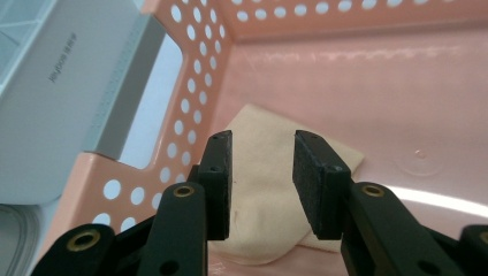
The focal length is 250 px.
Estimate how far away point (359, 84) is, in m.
0.168
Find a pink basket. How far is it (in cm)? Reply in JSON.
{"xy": [368, 67], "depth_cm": 17.0}
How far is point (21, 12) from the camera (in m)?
0.270
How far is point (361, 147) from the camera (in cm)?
15.3
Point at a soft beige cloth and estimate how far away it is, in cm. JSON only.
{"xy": [269, 227], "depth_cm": 14.5}
